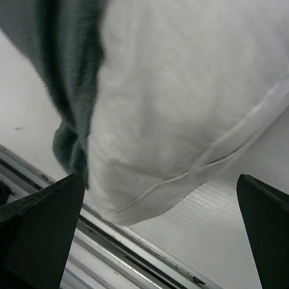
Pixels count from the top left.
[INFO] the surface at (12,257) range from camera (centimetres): 8
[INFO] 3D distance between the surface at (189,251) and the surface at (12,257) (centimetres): 25
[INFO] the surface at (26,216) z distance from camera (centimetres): 9
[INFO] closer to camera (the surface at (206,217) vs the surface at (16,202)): surface at (16,202)
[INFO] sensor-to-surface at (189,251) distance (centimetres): 29
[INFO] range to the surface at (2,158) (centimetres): 41
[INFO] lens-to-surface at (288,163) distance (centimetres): 25
